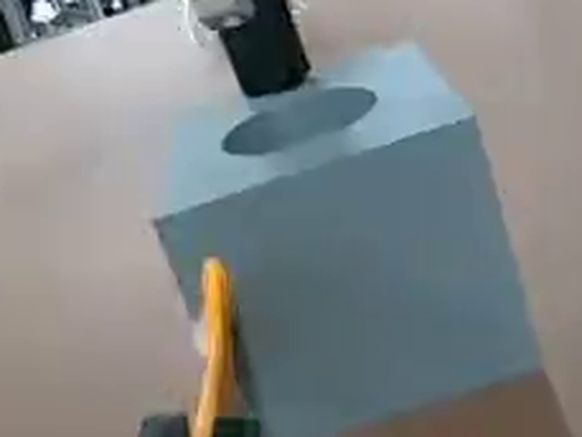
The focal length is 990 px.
Does a 13 cm opening suffice to grasp the block across its width? Yes or no? yes
What is the distance between the camera and the block (centimeters)? 25.8 cm
